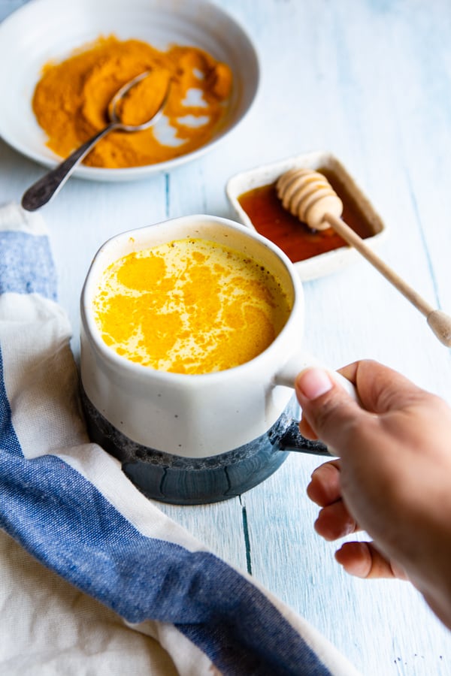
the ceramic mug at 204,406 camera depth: 419 mm
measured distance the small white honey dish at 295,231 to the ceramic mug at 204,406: 167 mm
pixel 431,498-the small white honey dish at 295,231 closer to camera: pixel 431,498
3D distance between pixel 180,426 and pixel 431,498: 101 mm
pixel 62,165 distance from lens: 562 mm
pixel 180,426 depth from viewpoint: 425 mm
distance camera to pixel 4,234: 519 mm
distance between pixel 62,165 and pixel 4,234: 62 mm
